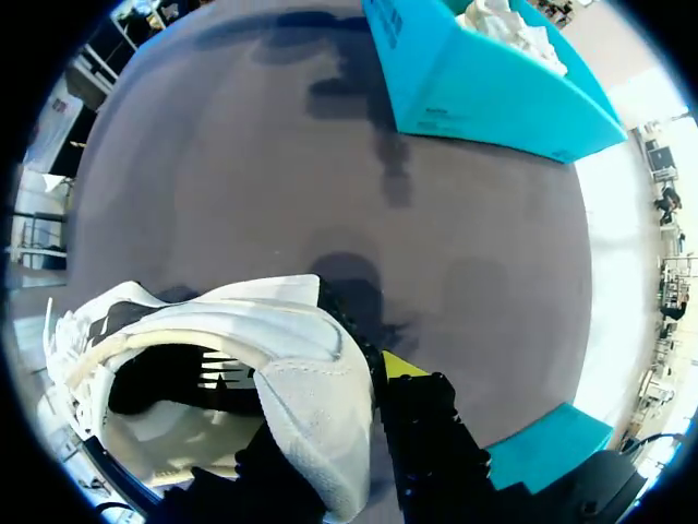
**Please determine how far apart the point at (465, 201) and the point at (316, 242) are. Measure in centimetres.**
roughly 15.2 cm

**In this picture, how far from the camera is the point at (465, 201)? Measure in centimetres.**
roughly 21.1 cm

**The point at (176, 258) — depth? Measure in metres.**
roughly 0.179 m

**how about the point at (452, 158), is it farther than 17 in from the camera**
nope

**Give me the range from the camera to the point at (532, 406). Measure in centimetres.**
roughly 23.1 cm

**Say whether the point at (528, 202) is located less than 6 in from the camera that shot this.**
nope

